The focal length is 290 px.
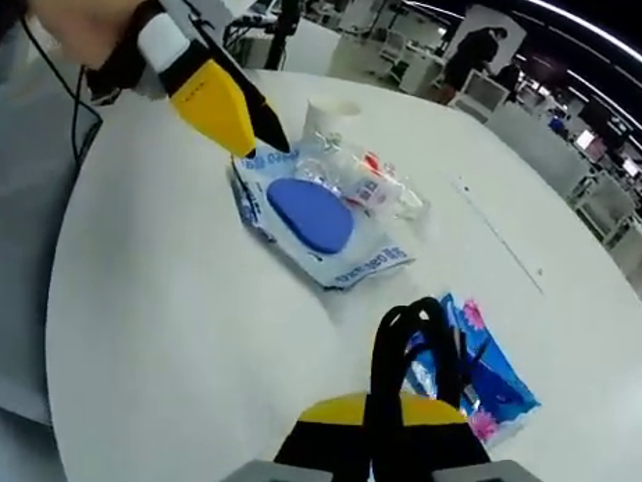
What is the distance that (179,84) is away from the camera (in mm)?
111

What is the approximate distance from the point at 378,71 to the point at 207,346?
16.886 ft

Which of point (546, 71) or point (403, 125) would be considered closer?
point (403, 125)

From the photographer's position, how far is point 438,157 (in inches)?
21.32

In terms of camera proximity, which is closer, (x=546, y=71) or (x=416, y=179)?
(x=416, y=179)

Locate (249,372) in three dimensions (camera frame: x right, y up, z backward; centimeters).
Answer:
(-5.3, -8.9, -18.5)

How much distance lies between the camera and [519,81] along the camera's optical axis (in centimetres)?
232.1

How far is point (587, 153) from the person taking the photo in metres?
2.085

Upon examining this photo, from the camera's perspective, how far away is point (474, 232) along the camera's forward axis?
15.08 inches

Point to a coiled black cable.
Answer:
(412, 345)

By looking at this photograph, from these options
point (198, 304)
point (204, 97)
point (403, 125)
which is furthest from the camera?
point (403, 125)

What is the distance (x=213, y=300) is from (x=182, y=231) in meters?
0.081

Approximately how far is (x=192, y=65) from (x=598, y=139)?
3598mm

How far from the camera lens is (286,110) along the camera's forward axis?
49.7 cm

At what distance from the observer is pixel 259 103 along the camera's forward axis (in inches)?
8.39

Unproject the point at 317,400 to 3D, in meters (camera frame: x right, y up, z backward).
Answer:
(-0.006, -0.109, -0.181)

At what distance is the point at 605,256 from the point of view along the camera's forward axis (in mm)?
557

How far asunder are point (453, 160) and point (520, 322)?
393 millimetres
